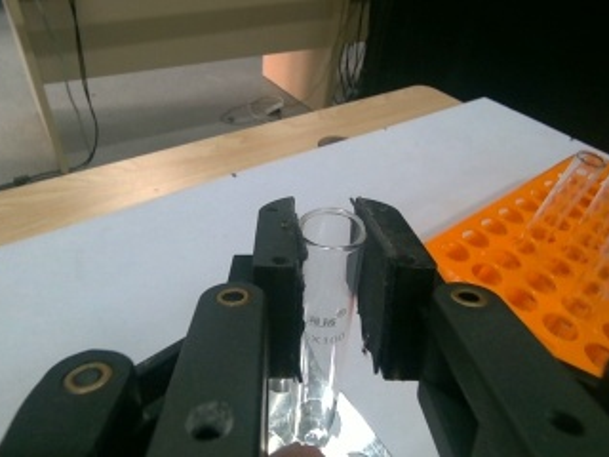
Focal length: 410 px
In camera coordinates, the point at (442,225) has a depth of 35.8 centimetres.
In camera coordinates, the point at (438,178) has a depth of 41.3 centimetres.
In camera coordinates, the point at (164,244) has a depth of 30.3 centimetres.
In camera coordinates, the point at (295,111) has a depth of 193.4 centimetres.
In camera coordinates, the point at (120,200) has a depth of 36.6 centimetres.
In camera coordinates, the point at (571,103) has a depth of 106.5 centimetres.
